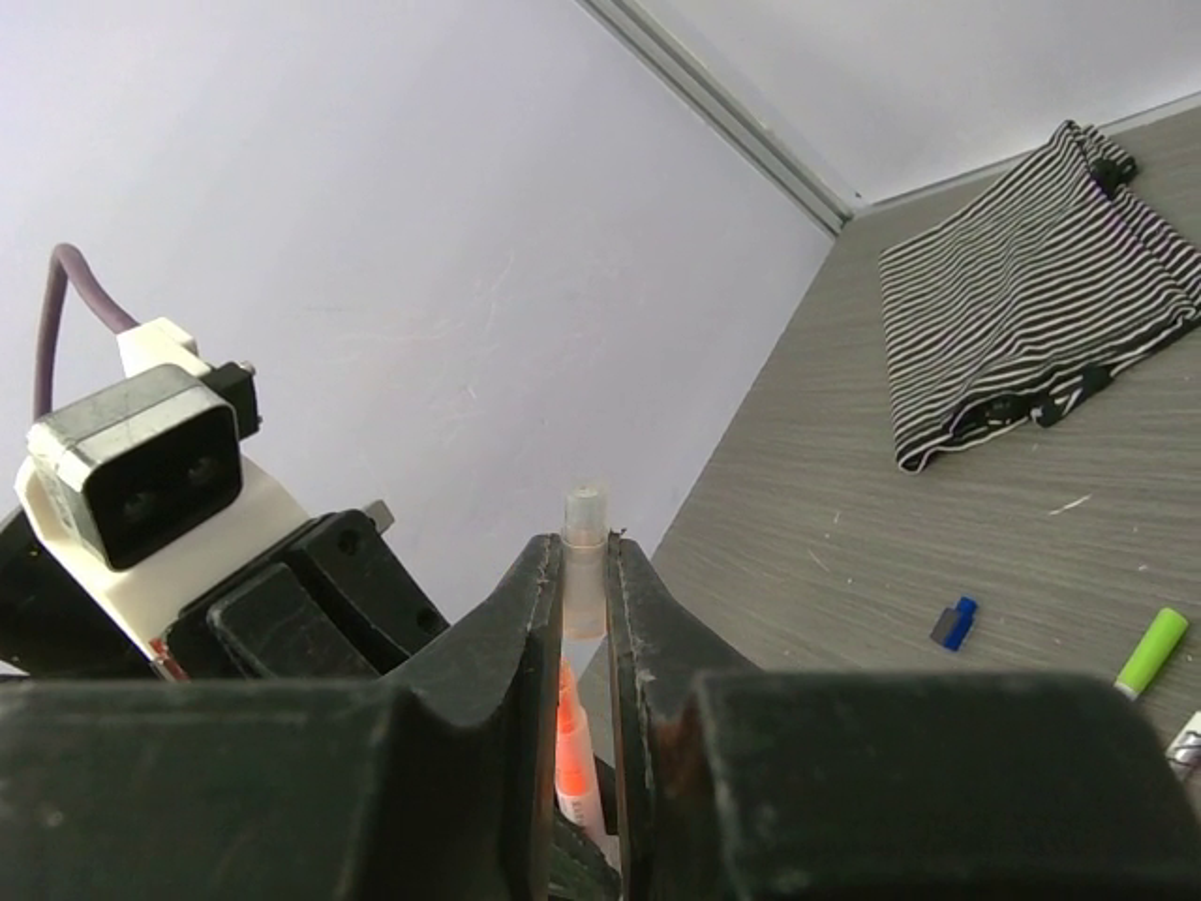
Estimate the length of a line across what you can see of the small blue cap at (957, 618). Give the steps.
True span ≈ 3.2 cm
Opposite edges: (942, 644), (969, 599)
Span in pixels = √((969 - 942)² + (644 - 599)²) = 52 px
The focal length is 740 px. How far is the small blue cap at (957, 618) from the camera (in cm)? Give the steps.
Depth = focal length × true span / span in pixels = 740 × 3.2 / 52 = 45.5 cm
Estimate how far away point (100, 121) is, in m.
0.65
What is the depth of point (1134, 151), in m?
0.55
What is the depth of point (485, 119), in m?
0.77
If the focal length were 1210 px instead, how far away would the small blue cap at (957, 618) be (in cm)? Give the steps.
Depth = focal length × true span / span in pixels = 1210 × 3.2 / 52 = 74.5 cm
